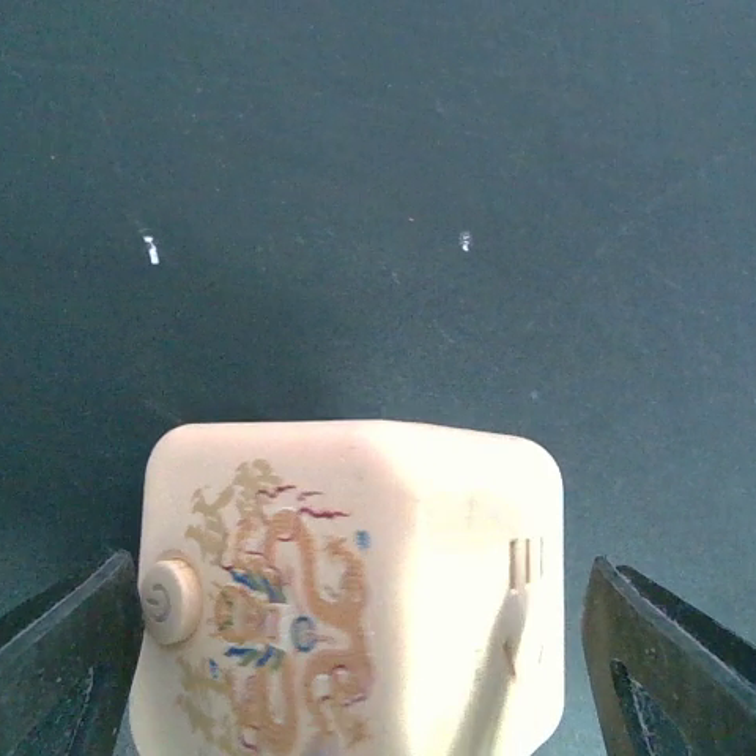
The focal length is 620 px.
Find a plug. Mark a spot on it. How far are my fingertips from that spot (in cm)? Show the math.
Where the fingertips would meet: at (362, 596), depth: about 9.6 cm
Plug: at (358, 585), depth: about 7.7 cm
Ahead = object depth - fingertip depth = 7.7 - 9.6 = -1.9 cm
Right of the fingertips: about -0.1 cm
Down from the fingertips: about -0.8 cm
Straight-line distance = sqrt(ahead^2 + right^2 + down^2) = sqrt((-1.9)^2 + (-0.1)^2 + (-0.8)^2) = 2.1 cm
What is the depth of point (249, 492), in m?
0.087
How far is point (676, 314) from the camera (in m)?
0.204
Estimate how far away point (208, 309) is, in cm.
14.1
